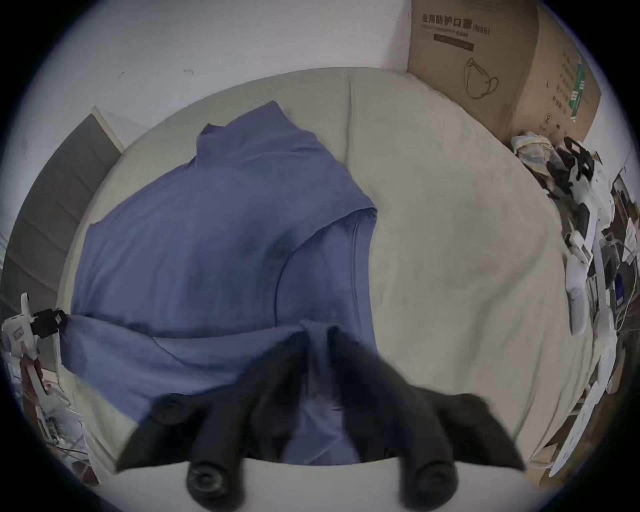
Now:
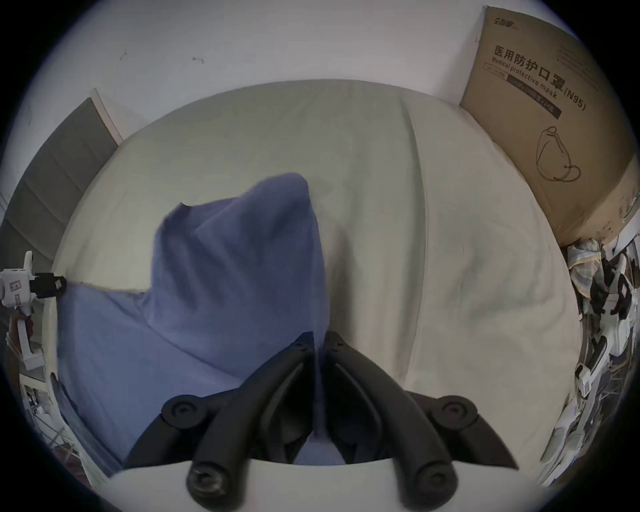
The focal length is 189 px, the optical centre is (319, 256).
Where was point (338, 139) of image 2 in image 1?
[299, 98]
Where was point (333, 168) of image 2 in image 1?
[296, 109]
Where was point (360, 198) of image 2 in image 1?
[312, 115]
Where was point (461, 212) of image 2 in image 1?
[380, 114]
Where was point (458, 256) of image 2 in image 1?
[376, 128]
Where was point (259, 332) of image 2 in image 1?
[256, 163]
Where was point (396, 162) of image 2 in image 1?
[336, 101]
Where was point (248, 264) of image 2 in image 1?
[250, 143]
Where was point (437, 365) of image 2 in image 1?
[369, 165]
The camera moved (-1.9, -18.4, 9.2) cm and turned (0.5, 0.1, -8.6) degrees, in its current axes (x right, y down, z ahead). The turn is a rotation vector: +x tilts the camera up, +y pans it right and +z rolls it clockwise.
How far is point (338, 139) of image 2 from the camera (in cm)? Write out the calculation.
In image 1: (299, 98)
Lens distortion: too large to triangulate
Estimated depth ≈ 23.4 cm
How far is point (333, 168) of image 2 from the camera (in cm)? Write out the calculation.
In image 1: (296, 109)
Lens distortion: too large to triangulate
Estimated depth ≈ 20.5 cm
